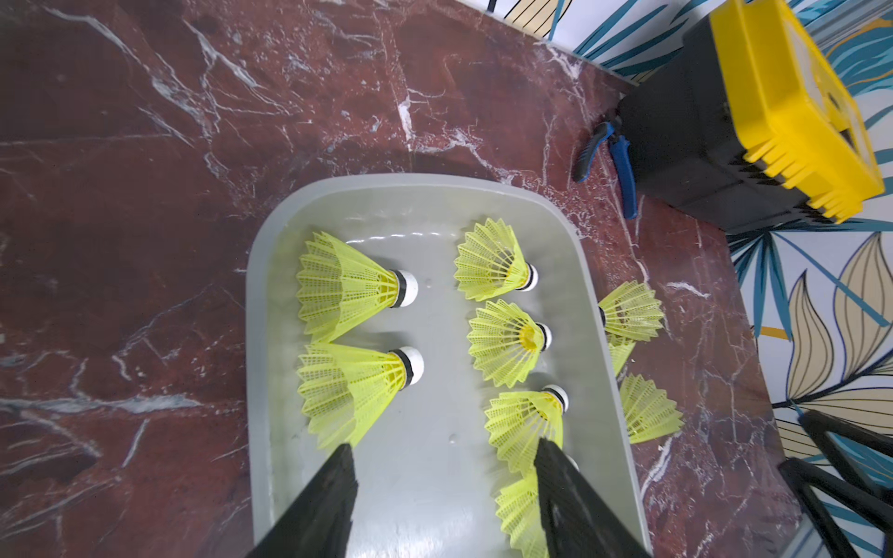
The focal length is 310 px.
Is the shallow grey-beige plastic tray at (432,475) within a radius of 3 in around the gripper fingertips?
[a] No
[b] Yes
[a] No
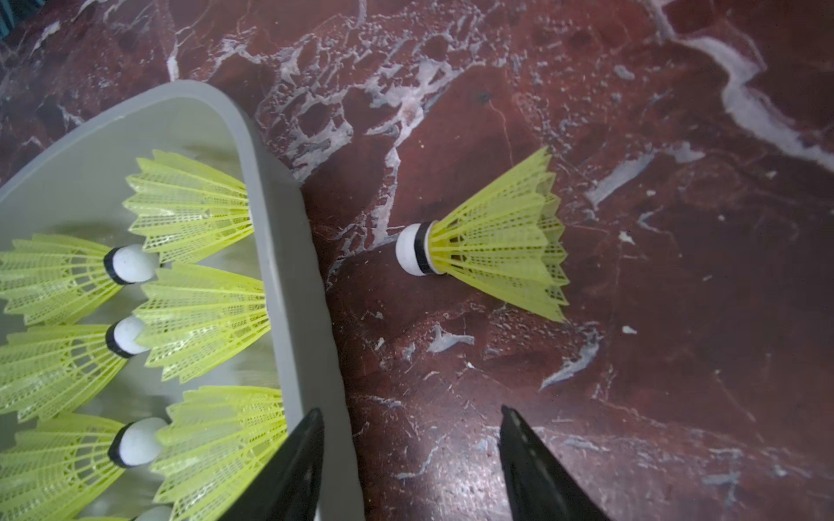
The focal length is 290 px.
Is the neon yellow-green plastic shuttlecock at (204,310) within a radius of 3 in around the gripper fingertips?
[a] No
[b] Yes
[a] No
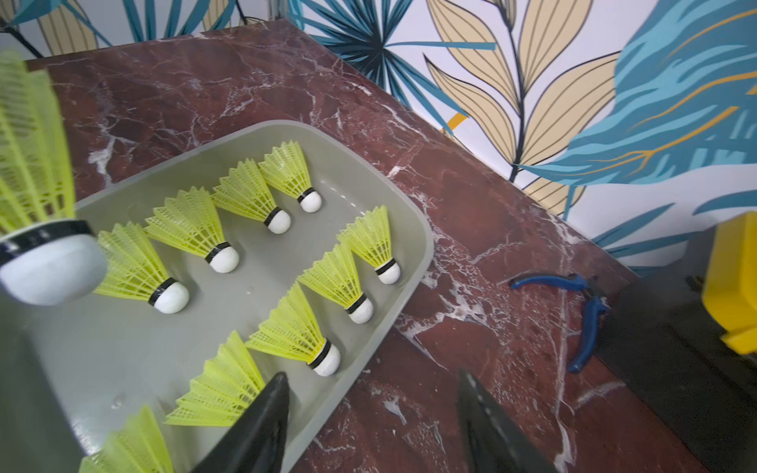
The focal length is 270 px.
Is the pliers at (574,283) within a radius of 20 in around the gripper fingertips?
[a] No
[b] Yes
[b] Yes
